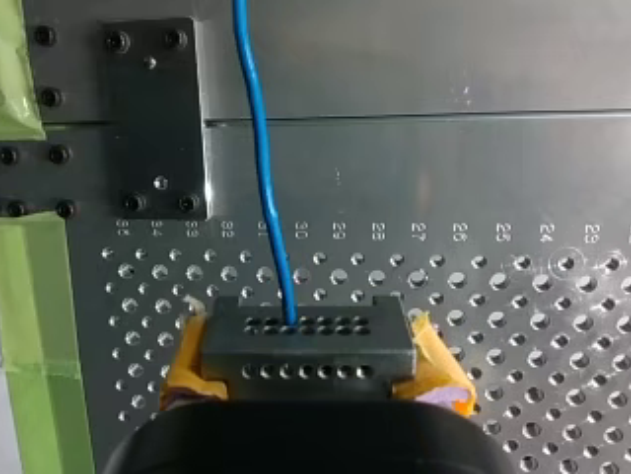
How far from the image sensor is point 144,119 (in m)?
0.305

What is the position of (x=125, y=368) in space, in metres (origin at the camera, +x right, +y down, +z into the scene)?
(-0.112, 0.077, 0.344)

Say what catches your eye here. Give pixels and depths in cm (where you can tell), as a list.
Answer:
- blue cable (261, 149)
- black bolted bracket (150, 109): 30.3 cm

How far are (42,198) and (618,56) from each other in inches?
11.68

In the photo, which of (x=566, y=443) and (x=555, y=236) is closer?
(x=555, y=236)

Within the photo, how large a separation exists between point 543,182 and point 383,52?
9.7 cm

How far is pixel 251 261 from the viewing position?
0.317 metres

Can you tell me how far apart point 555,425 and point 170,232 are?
0.744ft

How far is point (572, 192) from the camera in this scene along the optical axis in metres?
0.285

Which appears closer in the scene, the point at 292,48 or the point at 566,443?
the point at 292,48

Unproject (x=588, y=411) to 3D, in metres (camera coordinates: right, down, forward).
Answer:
(0.139, 0.089, 0.307)

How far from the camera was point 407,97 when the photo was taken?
0.287 m

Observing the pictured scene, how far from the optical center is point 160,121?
0.996ft

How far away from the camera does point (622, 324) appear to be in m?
0.295

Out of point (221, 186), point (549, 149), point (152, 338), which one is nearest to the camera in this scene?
point (549, 149)

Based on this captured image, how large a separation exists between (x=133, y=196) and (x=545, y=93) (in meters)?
0.207

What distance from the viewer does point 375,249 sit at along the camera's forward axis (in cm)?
30.5

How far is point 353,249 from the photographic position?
0.307m
